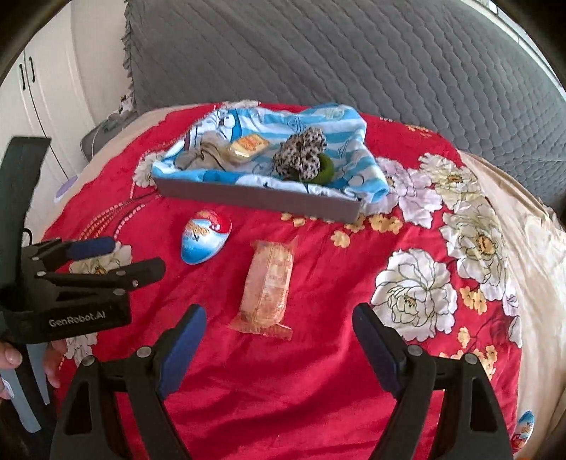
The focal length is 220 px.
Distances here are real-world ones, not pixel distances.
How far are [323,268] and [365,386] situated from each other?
0.124 meters

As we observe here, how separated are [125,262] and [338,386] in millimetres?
293

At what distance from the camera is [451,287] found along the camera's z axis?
184mm

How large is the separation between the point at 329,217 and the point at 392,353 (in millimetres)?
204

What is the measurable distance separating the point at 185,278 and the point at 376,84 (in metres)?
0.644

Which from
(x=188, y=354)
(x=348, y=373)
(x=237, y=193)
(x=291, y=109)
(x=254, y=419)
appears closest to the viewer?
(x=188, y=354)

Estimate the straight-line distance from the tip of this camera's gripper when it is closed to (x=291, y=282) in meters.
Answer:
0.084

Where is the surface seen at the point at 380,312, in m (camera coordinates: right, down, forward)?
(0.095, 0.062, 0.186)

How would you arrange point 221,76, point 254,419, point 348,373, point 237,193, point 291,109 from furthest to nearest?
point 221,76 > point 291,109 > point 237,193 > point 348,373 > point 254,419

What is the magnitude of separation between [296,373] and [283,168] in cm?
23.6

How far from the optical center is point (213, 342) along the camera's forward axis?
18.1cm

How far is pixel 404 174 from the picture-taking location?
0.986 ft

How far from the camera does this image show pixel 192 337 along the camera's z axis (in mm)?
93

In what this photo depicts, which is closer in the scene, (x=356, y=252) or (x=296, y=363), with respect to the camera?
(x=296, y=363)

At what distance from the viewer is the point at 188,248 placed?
214 mm

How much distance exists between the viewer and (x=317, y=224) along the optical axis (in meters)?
0.255

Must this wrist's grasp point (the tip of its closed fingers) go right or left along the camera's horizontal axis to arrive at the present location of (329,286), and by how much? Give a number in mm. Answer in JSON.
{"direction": "right", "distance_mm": 46}

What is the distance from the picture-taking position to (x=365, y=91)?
1.502 feet

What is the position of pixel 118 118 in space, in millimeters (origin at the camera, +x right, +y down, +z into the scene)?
(-753, -595, 657)

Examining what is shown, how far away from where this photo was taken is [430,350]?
0.488ft

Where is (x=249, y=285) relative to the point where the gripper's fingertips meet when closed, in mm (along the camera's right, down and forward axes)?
(-29, -3, 61)

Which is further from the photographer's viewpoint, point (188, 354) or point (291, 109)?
point (291, 109)

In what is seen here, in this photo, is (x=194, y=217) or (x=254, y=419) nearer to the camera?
(x=254, y=419)

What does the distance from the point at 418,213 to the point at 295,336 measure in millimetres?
221

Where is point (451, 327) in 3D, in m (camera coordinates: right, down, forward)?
(0.172, 0.081, 0.158)

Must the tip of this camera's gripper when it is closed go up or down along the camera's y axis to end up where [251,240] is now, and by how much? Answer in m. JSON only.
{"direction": "up", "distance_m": 0.045}

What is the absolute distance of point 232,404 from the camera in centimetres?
14.2
